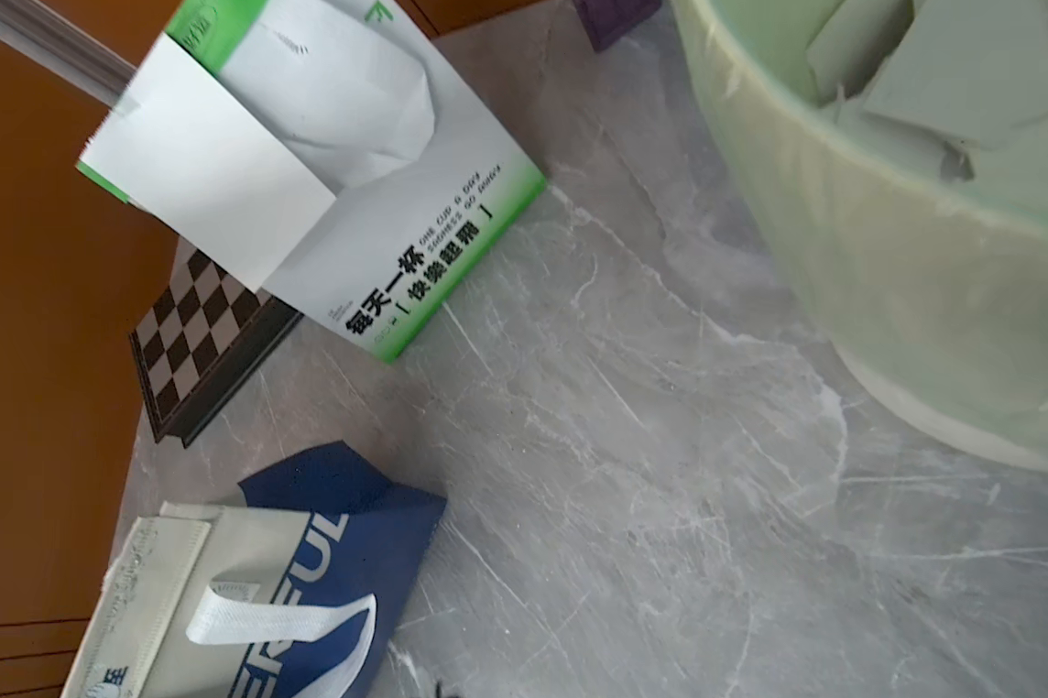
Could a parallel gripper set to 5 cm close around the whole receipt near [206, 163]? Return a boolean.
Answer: False
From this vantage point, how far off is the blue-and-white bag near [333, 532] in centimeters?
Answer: 34.6
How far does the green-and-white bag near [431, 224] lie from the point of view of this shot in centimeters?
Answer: 47.4
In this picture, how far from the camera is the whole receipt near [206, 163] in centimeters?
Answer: 38.4
